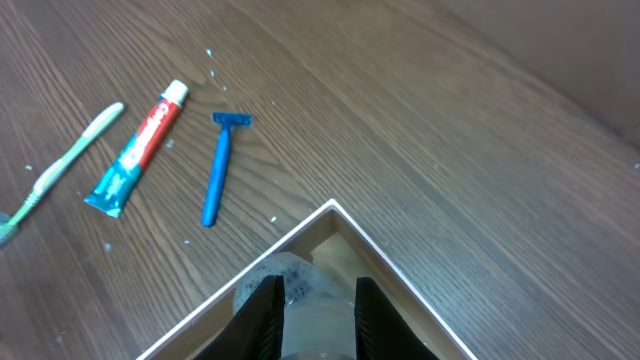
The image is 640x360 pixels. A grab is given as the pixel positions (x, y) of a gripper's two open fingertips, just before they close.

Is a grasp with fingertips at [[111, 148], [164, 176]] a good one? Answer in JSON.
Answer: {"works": true}

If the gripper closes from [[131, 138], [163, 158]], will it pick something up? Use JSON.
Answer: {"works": true}

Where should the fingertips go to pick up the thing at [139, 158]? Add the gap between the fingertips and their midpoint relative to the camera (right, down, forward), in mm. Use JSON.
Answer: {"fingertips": [[114, 145], [171, 162]], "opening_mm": 68, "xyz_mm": [-176, -25, 325]}

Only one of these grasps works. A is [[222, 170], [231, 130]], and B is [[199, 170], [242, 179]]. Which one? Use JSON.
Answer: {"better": "B", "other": "too_narrow"}

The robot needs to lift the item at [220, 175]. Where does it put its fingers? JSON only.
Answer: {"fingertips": [[205, 167], [239, 170]]}

